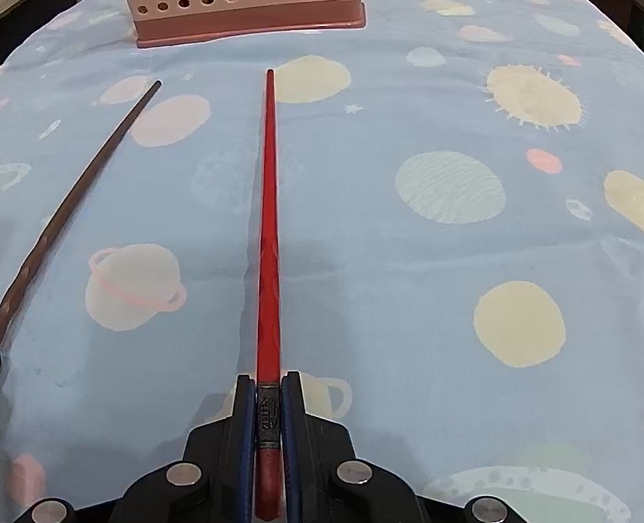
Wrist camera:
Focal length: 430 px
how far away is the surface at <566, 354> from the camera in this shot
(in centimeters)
It's about 13.4 centimeters away.
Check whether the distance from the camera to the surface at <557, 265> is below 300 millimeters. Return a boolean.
True
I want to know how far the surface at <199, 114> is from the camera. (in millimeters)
I'd estimate 228 millimeters.
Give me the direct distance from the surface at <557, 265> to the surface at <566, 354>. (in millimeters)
38 millimeters
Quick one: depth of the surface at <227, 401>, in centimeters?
Roughly 13.2 centimeters from the viewpoint.
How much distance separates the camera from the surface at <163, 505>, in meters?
About 0.060 meters from the camera.
